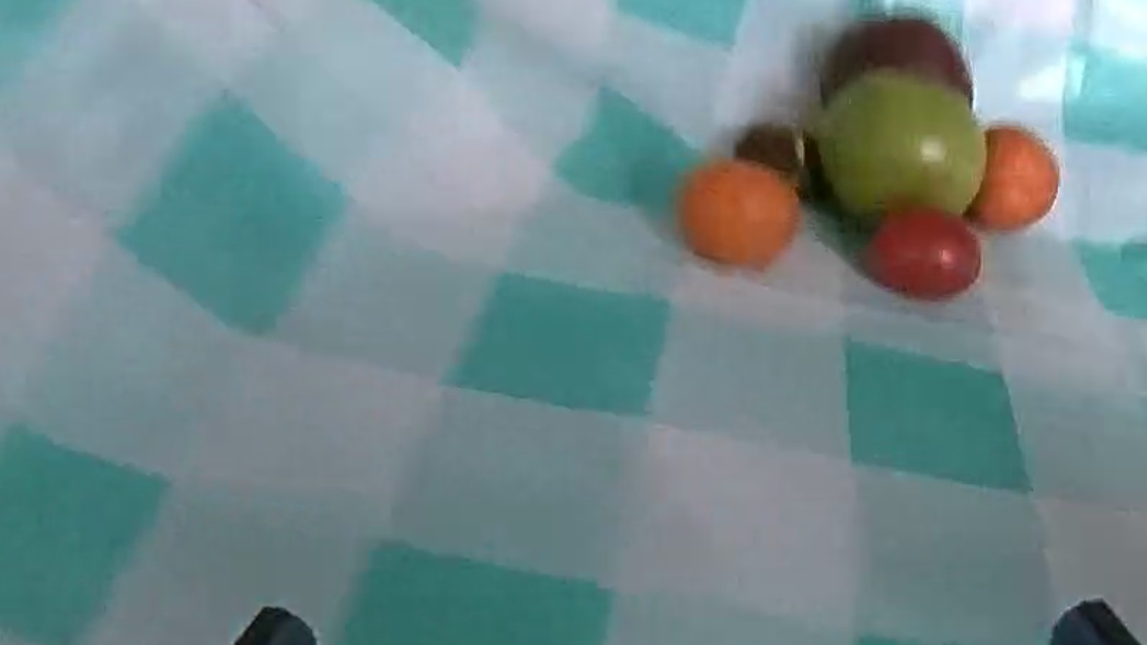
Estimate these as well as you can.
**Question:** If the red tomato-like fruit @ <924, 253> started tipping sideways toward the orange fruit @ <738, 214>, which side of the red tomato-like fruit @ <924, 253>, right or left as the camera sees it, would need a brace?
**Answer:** Left

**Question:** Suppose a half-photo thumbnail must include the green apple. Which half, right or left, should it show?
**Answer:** Right

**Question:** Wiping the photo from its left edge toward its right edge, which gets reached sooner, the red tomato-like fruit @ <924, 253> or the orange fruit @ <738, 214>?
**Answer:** The orange fruit

